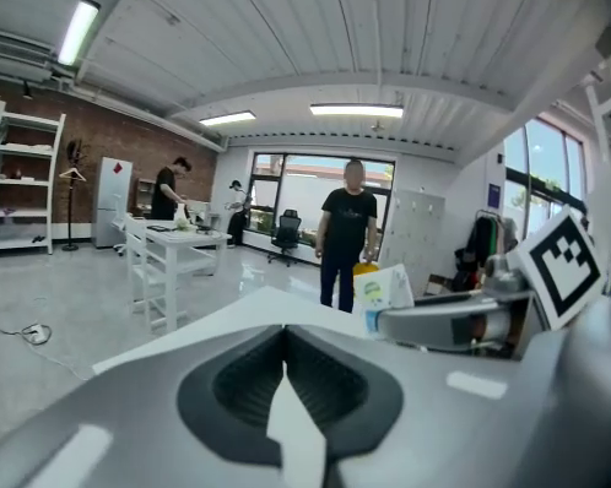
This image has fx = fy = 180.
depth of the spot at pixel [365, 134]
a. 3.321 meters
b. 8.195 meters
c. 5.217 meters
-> a
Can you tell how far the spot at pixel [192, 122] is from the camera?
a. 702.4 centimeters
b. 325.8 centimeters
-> b
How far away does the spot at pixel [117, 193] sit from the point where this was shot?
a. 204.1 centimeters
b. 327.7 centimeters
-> a
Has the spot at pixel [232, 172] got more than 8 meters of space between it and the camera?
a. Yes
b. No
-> b
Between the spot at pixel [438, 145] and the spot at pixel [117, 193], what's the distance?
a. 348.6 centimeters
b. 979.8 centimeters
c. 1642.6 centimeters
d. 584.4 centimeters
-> d
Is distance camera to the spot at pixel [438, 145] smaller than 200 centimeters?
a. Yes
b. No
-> b
